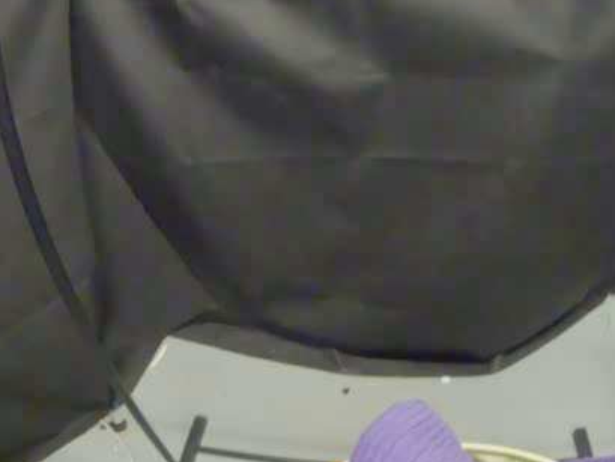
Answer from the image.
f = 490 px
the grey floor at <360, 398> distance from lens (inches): 45.5
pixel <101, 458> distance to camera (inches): 43.0
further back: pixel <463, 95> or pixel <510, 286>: pixel <510, 286>
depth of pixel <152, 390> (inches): 49.2
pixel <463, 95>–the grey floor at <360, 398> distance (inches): 33.6
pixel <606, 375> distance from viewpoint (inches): 42.3
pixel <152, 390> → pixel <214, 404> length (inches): 7.8
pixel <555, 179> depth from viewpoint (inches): 35.4
